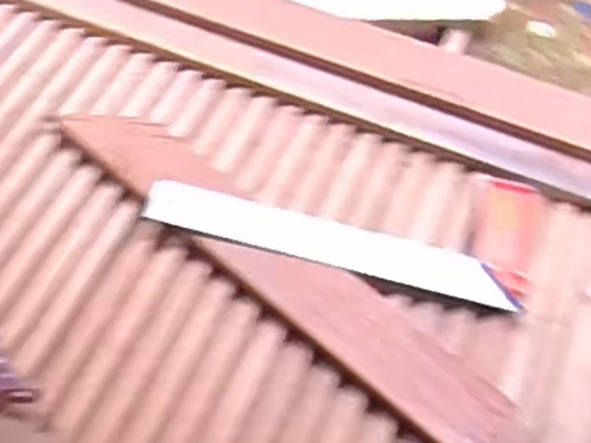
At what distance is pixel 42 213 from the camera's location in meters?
0.734

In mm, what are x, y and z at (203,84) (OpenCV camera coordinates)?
(-86, -127, 833)

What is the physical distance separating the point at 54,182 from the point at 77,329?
14.3cm

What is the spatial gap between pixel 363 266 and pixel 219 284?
0.382 feet

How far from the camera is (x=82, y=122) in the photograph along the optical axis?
0.785 metres

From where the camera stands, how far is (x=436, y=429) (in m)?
0.652

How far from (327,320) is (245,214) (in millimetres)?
117

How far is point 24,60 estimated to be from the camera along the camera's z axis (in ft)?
2.719

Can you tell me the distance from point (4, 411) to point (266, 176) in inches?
11.69

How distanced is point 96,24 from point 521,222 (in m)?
0.433

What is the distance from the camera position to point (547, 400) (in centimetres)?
67.3

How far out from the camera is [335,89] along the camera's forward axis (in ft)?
2.782

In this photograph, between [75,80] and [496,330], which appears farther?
[75,80]

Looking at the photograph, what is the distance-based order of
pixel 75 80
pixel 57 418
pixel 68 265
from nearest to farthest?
pixel 57 418 → pixel 68 265 → pixel 75 80

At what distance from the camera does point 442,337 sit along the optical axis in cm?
71.0

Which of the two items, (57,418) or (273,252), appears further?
(273,252)

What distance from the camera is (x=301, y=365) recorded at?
681 mm

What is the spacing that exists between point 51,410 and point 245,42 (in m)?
0.405

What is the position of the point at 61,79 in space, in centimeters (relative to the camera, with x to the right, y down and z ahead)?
(-21.6, -13.2, 82.0)

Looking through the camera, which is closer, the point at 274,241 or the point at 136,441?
the point at 136,441

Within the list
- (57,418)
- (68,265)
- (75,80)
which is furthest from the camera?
(75,80)

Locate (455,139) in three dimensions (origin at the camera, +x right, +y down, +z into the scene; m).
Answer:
(0.141, -0.073, 0.820)

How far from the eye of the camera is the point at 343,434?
0.651 meters
